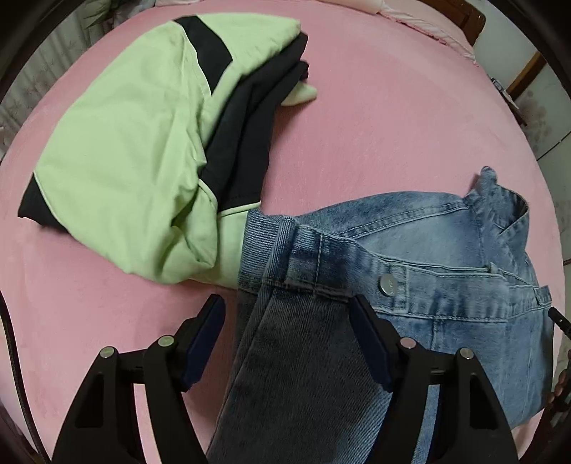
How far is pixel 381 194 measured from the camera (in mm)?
165

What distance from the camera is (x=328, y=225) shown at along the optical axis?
0.487 feet

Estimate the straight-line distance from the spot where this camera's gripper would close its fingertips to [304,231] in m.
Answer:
0.043

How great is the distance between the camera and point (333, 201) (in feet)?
0.540

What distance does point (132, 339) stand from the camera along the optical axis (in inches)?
4.65

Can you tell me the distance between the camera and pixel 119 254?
0.099m

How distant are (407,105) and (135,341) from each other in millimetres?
399

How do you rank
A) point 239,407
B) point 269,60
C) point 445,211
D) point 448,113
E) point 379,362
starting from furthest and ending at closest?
point 448,113 > point 445,211 > point 269,60 > point 239,407 > point 379,362

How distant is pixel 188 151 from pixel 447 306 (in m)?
0.213

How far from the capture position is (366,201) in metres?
0.161

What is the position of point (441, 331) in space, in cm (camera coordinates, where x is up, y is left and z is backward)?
(-7.2, -12.5, -12.9)

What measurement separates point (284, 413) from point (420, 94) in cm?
43.7

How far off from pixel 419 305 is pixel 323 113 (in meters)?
0.198

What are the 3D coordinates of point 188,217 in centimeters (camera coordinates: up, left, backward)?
(1.2, 5.1, -11.1)

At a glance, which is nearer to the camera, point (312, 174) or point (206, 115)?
point (206, 115)

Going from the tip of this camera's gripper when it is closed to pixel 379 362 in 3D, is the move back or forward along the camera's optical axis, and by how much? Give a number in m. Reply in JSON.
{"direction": "back", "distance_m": 0.061}

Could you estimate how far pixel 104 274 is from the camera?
0.128 meters

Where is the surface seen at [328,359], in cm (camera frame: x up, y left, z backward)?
(-7.0, -2.7, -11.3)

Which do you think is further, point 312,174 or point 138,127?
point 312,174

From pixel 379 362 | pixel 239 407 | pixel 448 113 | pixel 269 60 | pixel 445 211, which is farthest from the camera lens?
pixel 448 113

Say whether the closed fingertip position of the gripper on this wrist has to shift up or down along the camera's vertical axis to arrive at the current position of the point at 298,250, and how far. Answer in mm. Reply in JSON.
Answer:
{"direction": "up", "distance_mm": 29}

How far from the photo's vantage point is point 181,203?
0.106 meters

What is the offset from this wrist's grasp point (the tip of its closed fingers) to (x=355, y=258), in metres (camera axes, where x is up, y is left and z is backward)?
(0.023, -0.047, -0.005)

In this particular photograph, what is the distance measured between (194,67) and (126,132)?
70 millimetres

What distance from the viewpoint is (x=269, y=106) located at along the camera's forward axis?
0.133 m

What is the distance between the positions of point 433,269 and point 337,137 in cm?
14.5

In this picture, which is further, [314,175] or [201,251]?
[314,175]
